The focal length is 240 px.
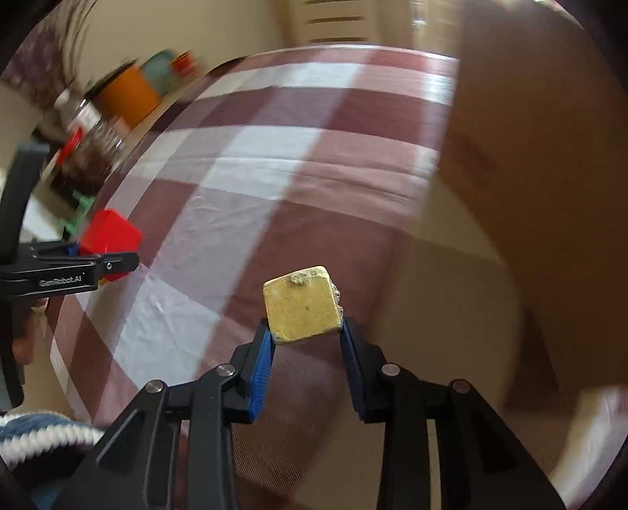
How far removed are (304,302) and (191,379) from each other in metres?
0.125

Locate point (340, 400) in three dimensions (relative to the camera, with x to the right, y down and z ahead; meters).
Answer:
(0.020, 0.086, 0.132)

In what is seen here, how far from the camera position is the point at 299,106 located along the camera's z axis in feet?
0.855

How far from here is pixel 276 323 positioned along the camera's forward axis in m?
0.103

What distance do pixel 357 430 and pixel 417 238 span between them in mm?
137

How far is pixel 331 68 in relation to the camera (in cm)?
29.8

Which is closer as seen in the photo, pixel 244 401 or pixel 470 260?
pixel 244 401

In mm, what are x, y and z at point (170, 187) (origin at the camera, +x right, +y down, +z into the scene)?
(-169, -91, 251)

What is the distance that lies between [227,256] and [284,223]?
5.4 centimetres

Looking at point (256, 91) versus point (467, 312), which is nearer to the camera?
point (467, 312)

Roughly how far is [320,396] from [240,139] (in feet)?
0.908

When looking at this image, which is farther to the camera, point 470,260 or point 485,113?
point 470,260

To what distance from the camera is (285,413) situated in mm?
135

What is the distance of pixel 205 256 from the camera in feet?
0.642

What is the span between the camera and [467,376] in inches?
4.63

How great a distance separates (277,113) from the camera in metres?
0.263

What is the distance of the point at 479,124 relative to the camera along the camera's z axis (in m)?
0.096
